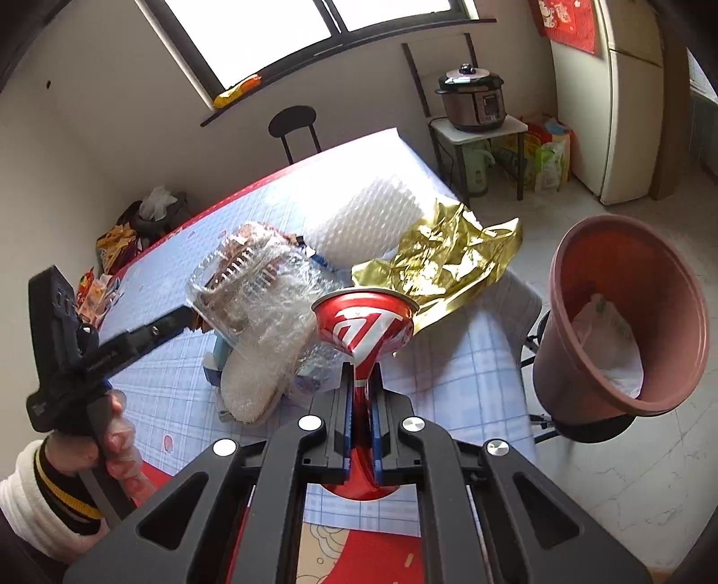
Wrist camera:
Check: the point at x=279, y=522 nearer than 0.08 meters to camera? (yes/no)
yes
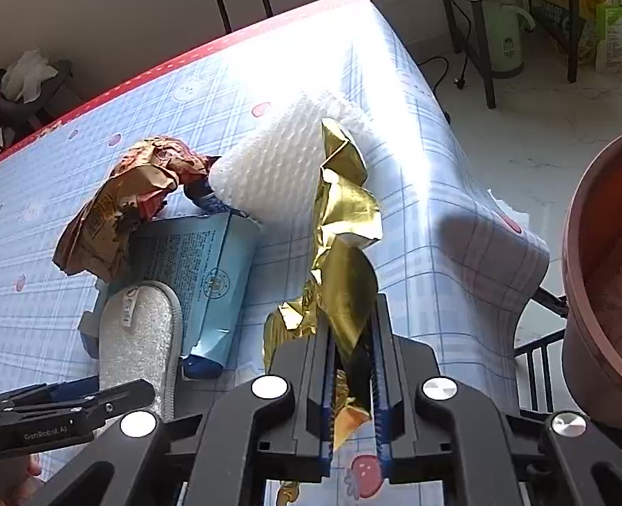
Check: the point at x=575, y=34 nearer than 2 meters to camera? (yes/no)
yes
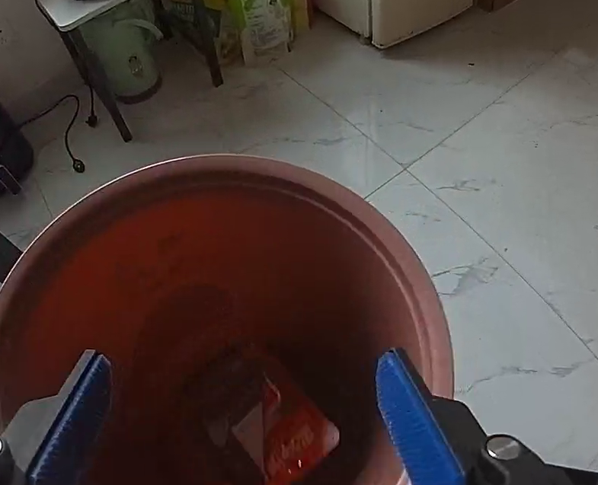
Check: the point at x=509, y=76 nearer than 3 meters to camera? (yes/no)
yes
